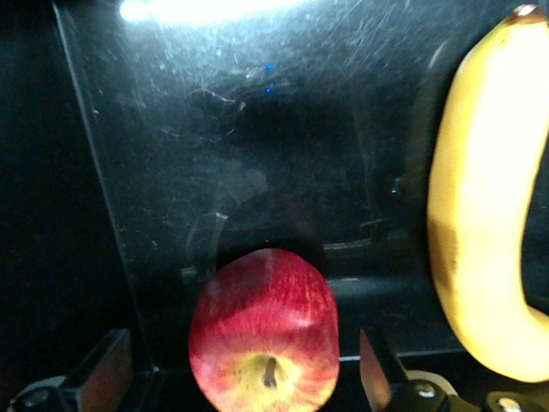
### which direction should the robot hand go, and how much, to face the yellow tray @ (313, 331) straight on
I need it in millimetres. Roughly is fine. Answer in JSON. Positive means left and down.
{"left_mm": null, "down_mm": null}

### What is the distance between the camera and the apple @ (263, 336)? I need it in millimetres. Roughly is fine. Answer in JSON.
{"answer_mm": 152}

